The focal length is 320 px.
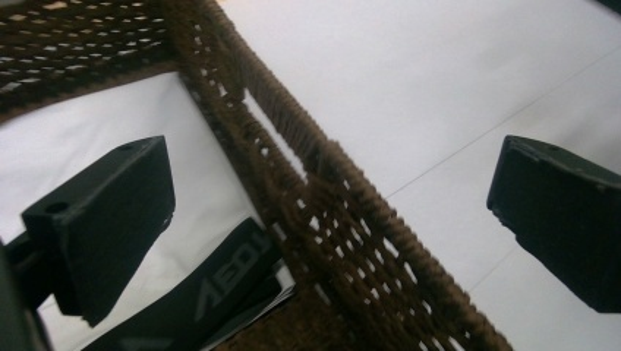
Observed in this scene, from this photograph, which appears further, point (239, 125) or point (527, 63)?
point (527, 63)

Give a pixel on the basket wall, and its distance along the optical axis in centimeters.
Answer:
(330, 198), 15.8 centimeters

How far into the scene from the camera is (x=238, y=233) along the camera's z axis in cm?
20.4

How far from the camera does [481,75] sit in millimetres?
365

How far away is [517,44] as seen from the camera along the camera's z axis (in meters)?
0.408

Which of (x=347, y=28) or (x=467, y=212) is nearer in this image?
(x=467, y=212)

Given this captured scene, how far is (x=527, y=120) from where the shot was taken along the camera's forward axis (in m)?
0.338

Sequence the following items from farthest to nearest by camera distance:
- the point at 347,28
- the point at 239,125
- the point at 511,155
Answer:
the point at 347,28
the point at 239,125
the point at 511,155

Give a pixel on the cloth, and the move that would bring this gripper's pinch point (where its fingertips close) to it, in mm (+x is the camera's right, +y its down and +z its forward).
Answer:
[94, 125], offset (-173, -35, 137)

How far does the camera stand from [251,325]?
0.653 feet

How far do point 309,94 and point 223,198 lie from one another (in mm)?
143

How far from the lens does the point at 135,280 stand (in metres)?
0.193

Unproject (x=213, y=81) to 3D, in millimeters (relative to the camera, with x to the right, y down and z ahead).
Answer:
(-71, -69, 232)

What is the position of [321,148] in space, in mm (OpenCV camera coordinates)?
(5, -12, 144)

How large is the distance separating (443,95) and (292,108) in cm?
24.6

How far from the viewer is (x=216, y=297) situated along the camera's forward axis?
18.6cm

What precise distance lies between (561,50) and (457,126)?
9.33 inches

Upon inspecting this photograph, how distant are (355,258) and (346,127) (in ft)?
0.537

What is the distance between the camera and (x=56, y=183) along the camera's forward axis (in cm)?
21.7
